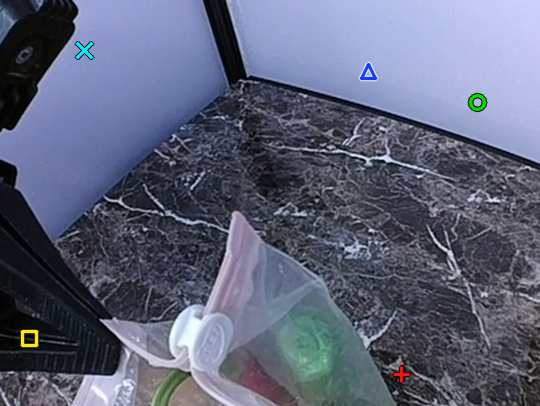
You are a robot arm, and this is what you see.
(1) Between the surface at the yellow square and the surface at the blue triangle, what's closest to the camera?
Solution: The surface at the yellow square.
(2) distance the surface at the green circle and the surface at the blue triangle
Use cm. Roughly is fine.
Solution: 18 centimeters.
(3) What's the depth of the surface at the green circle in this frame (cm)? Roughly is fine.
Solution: 58 centimeters.
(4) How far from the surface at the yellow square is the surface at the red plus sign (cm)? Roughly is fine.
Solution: 36 centimeters.
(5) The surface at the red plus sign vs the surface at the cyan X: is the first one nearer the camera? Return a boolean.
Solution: True
